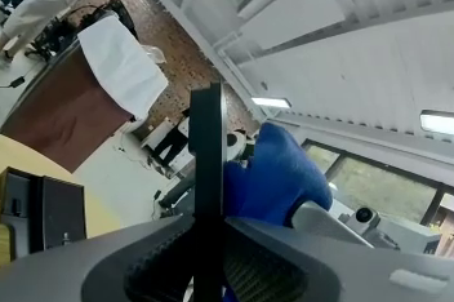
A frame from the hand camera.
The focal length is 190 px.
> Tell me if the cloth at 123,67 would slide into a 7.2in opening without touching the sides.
No
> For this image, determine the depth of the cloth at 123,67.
Roughly 29.3in.
